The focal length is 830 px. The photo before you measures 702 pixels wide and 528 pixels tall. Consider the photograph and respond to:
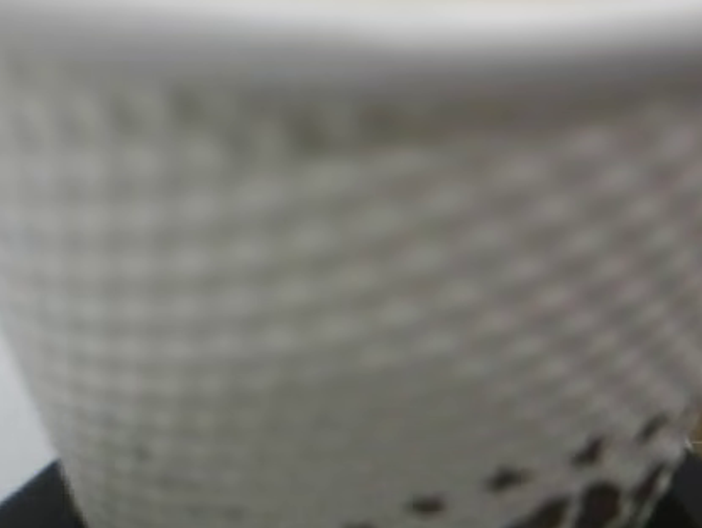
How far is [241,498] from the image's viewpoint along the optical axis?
0.064m

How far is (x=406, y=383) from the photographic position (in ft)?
0.188

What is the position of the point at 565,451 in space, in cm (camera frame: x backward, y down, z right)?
(-6.7, 1.5, 1.7)

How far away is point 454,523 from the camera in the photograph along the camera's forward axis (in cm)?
6.5

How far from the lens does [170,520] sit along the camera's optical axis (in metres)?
0.070

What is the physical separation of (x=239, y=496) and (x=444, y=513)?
0.052ft

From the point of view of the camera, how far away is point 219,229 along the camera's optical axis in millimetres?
53

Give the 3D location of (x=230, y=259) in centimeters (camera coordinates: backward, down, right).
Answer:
(-5.4, 0.0, -0.8)

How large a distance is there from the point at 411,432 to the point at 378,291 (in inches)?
0.47

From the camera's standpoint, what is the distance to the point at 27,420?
406 mm

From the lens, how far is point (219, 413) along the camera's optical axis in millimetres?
60

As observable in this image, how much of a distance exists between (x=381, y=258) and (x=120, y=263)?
18 mm

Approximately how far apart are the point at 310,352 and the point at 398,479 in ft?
0.043

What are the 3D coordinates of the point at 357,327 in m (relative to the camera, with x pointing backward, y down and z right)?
(-0.055, 0.004, 0.000)

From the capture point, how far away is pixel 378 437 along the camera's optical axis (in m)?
0.059

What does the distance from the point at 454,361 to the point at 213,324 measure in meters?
0.017

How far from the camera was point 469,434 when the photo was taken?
0.061 metres

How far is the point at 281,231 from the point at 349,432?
0.63 inches
